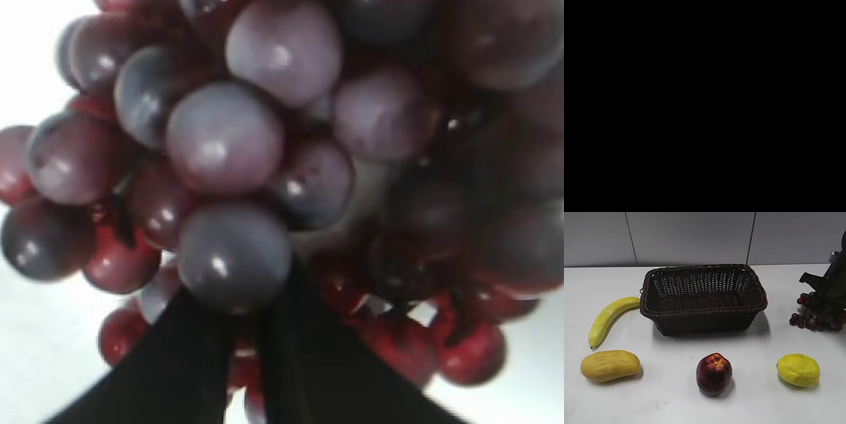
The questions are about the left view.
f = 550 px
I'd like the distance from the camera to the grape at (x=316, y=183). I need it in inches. 3.9
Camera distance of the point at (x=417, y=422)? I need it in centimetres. 6.3
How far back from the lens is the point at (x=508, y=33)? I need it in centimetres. 9.3
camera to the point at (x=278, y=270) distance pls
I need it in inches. 3.7
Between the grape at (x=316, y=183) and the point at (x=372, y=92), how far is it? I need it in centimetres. 1.9
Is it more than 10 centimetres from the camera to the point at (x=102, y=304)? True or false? True
